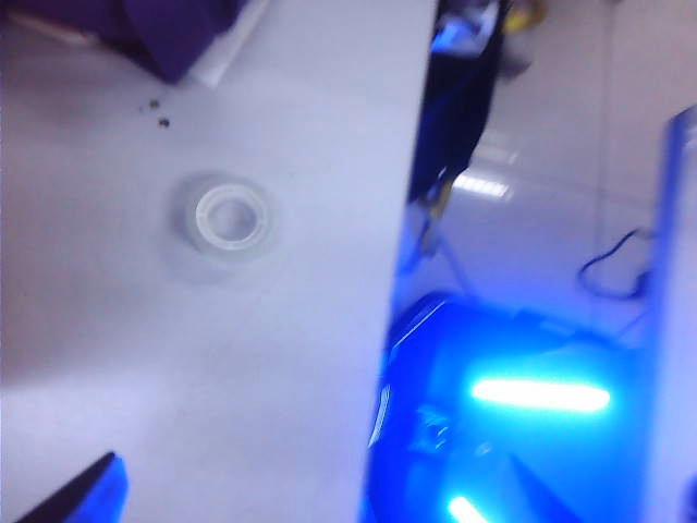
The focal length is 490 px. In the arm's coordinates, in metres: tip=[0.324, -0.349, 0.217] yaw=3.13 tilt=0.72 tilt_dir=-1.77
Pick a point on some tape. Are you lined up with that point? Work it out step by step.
Tape: pixel (225, 217)
Spot straight below the gripper: (282, 396)
Offset right in the image ≈ -0.037 m
Offset up in the image ≈ 0.098 m
Image right, in the arm's axes = (cos(yaw), sin(yaw)) = (cos(3.13), sin(3.13)) = (-1.000, 0.012)
Image up, in the arm's axes = (-sin(yaw), cos(yaw)) = (-0.012, -1.000)
Move = offset right * image right + offset up * image up = -0.037 * (-1.000, 0.012) + 0.098 * (-0.012, -1.000) = (0.036, -0.098) m
Goal = tip + move = (0.324, -0.349) + (0.036, -0.098) = (0.360, -0.447) m
Distance to move = sqrt(0.036^2 + (-0.098)^2) = 0.104 m
Lined up (within 0.02 m)? 0.104 >= 0.02, so no
